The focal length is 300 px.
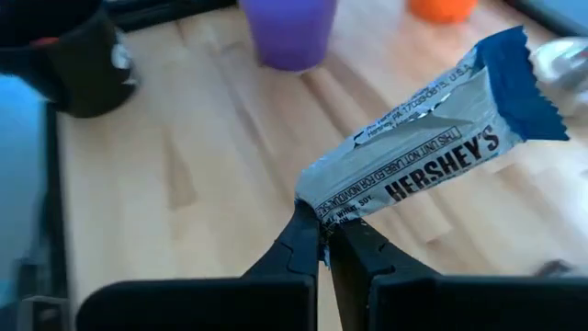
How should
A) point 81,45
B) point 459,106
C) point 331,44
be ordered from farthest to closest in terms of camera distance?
point 331,44 > point 81,45 > point 459,106

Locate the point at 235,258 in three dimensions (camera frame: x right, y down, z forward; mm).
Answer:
(-64, 92, 294)

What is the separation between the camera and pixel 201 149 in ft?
1.198

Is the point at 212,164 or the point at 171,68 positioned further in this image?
the point at 171,68

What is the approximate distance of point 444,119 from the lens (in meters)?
0.071

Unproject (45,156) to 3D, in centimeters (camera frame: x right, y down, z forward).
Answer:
(-31.1, -1.1, 35.9)

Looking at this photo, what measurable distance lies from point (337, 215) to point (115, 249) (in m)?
0.298

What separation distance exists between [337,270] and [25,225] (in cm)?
37.7

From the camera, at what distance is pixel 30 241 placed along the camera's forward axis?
300 mm

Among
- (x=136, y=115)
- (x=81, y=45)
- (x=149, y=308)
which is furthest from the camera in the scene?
(x=136, y=115)

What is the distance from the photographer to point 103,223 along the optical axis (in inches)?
12.35

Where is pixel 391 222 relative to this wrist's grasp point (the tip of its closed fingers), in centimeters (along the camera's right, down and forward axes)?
(8.6, 4.2, 20.3)

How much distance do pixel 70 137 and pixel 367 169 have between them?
430 mm

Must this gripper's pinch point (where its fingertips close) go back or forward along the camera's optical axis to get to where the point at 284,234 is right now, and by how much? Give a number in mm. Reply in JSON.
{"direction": "back", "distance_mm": 31}

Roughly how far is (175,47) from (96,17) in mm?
157

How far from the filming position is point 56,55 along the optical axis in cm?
31.2

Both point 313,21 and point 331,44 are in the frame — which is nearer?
point 313,21

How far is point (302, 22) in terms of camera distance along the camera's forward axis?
370 mm

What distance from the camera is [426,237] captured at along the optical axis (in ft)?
0.996

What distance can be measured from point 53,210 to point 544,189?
0.544m

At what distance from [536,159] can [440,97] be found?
376 millimetres

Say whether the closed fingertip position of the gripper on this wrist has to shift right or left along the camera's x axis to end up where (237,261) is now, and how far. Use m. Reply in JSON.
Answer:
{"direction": "left", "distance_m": 0.072}

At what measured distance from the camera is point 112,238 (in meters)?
0.305

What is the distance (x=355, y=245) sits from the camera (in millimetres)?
72

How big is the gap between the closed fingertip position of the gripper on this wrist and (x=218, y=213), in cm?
23.4

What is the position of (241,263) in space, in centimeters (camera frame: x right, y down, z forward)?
(-5.8, 9.6, 29.1)

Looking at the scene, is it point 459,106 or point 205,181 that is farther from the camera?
point 205,181
